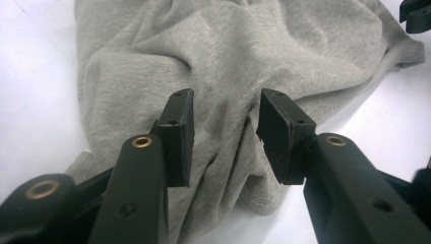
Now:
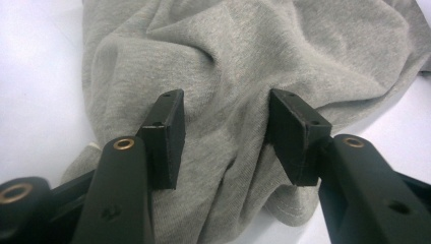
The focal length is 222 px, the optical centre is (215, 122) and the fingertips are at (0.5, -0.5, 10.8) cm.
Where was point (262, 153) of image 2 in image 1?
[239, 151]
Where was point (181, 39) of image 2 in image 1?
[160, 50]
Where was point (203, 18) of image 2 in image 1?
[179, 29]
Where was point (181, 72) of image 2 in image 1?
[161, 80]
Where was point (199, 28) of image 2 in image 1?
[175, 39]
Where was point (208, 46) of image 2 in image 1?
[184, 54]
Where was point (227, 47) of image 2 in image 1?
[204, 53]
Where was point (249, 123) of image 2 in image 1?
[227, 123]
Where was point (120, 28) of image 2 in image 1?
[109, 44]
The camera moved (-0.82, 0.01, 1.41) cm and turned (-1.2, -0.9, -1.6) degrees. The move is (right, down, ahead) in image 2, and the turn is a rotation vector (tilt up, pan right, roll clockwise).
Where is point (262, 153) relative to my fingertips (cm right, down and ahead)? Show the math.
Same point in image 1: (239, 151)
Lens distortion: small
With the camera's turn undone = (239, 151) rotated by (1.2, 0.9, 1.6) degrees = (242, 147)
Disparity in x = 242 - 262 = -20 px
Pixels from centre = 242 - 215 = 27 px
Depth = (focal length * move right - pixels from centre * move ahead) / disparity = (222 * (-0.82) - 27 * 1.41) / (-20) = (-182.04 - 38.07) / (-20) = -220.11 / (-20) = 11.0 cm
Right of the camera = (x - centre x) * depth / focal length = (262 - 215) * 11.0 / 222 = 2.3 cm
Down from the camera = (y - centre y) * depth / focal length = (153 - 122) * 11.0 / 222 = 1.5 cm
Offset = (right, down, depth) - fingertips = (2.3, 1.5, 11.0) - (0.5, -0.5, 10.8) = (1.8, 2.0, 0.2) cm
Between the fingers? no
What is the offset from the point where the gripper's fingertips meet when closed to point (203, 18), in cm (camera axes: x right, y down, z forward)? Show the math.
Same point in image 1: (179, 29)
Lens distortion: too large to triangulate
Estimated depth ~ 13.4 cm
Right of the camera = (x - centre x) * depth / focal length = (203 - 215) * 13.4 / 222 = -0.7 cm
Down from the camera = (y - centre y) * depth / focal length = (18 - 122) * 13.4 / 222 = -6.3 cm
Offset = (right, down, depth) - fingertips = (-0.7, -6.3, 13.4) - (0.5, -0.5, 10.8) = (-1.2, -5.8, 2.6) cm
Between the fingers? no
